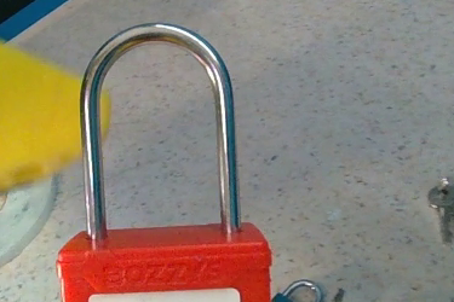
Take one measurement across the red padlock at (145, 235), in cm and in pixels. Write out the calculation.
Actual span ~ 3.6 cm
Edge pixels: (74, 236), (261, 234)
Apparent span = sqrt((261 - 74)**2 + (236 - 234)**2) = 187 px
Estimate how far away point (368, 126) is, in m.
0.340
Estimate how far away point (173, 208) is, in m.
0.344
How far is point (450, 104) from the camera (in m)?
0.331
